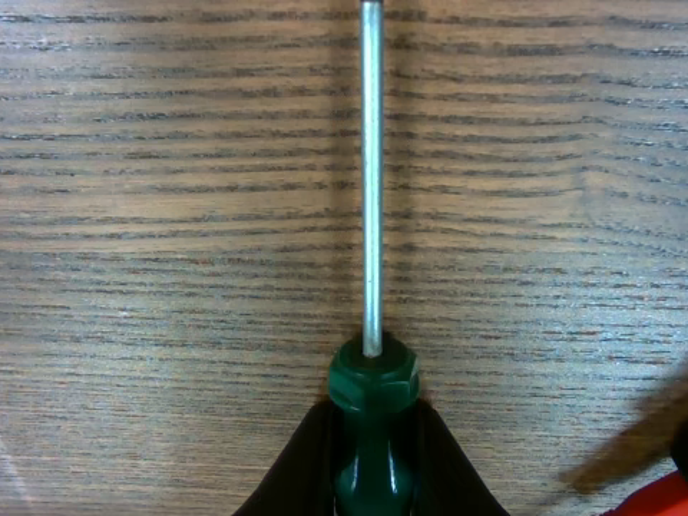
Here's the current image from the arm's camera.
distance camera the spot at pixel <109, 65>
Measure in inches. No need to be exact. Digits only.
3
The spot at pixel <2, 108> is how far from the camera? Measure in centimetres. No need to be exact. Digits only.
7
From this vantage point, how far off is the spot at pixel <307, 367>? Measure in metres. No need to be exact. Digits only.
0.09
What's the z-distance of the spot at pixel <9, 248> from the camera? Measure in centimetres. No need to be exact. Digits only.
8
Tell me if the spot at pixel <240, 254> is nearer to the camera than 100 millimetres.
Yes
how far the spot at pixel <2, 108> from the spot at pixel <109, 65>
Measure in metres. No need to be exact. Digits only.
0.02
